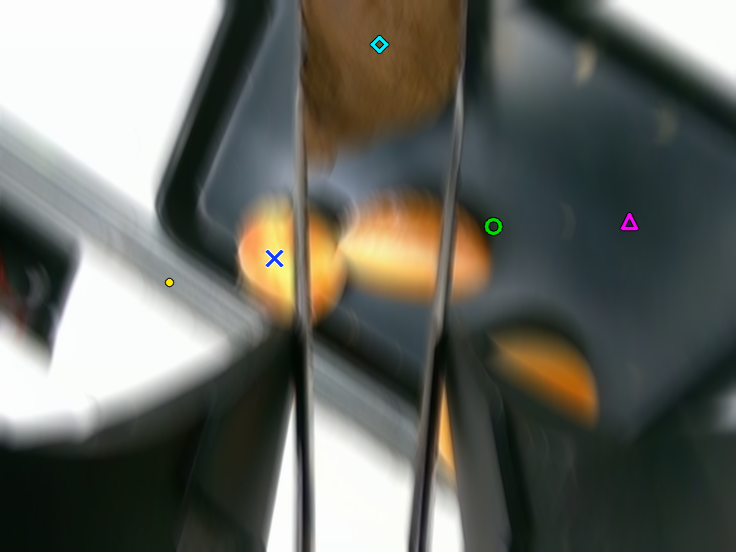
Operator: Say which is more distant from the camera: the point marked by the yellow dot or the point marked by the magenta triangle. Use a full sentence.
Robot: For the point marked by the yellow dot versus the point marked by the magenta triangle, the deeper object is the point marked by the yellow dot.
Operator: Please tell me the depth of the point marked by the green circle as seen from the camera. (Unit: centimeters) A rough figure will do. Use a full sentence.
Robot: From the viewpoint of this photo, the point marked by the green circle is 28cm away.
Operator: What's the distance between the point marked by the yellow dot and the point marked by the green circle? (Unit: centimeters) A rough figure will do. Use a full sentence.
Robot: A straight line from the point marked by the yellow dot to the point marked by the green circle would be 23cm long.
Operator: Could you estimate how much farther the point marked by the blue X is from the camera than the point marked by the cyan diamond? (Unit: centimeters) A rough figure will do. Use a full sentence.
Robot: The point marked by the blue X sits deeper in the scene than the point marked by the cyan diamond, by 10cm.
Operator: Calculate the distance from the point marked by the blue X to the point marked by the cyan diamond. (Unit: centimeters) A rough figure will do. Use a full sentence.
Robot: The straight-line distance between the point marked by the blue X and the point marked by the cyan diamond is 14cm.
